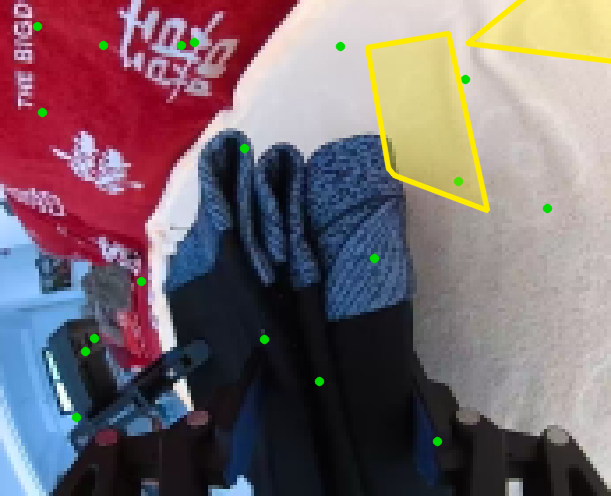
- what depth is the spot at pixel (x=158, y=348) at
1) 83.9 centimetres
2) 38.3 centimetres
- 1
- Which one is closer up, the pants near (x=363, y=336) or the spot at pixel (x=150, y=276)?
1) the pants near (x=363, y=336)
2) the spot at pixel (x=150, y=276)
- 1
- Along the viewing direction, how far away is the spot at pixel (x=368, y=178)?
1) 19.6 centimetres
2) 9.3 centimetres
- 2
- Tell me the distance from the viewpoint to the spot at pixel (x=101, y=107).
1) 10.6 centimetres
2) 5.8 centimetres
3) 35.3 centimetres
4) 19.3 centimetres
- 3
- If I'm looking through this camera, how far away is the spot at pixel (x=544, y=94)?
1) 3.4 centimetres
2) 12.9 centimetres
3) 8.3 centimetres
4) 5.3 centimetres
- 3
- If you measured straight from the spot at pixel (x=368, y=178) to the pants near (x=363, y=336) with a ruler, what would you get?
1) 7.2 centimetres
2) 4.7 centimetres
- 2
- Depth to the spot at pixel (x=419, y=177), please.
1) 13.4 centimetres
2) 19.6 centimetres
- 1
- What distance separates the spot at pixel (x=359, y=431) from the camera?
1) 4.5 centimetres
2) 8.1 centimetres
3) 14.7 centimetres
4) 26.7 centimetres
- 2
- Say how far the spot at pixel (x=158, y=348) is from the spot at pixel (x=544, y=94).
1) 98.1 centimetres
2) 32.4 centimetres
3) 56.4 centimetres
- 1
